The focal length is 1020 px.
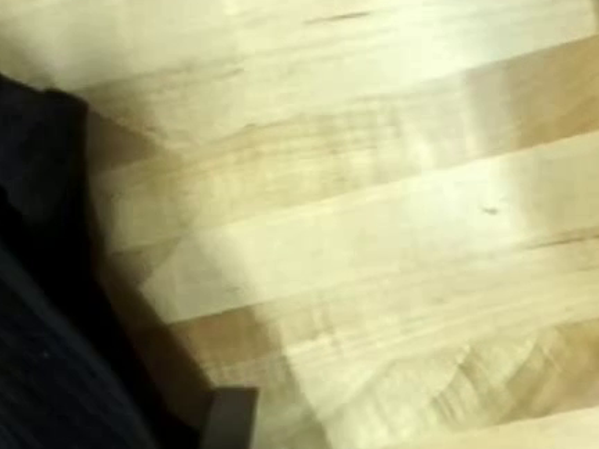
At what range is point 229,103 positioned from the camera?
0.319 metres

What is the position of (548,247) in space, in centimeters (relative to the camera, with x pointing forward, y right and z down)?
(29.4, 7.3, 0.7)

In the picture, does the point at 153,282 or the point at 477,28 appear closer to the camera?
the point at 477,28

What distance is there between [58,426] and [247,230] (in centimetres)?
8.2

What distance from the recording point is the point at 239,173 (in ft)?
1.048

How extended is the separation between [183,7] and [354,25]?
0.054 metres

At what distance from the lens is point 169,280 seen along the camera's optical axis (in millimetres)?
328

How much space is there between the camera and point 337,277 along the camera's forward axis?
1.024 ft

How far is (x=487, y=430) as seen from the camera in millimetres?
301

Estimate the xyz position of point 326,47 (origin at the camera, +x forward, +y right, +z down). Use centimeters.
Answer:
(31.0, 0.8, -5.2)

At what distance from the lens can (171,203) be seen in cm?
32.7

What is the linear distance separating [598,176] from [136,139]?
0.143 metres

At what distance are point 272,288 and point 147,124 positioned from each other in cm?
6.5

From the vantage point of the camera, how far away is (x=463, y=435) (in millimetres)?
303

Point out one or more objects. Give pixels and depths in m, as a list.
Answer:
- counter [437,244]: 0.303 m

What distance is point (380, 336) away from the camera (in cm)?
30.9
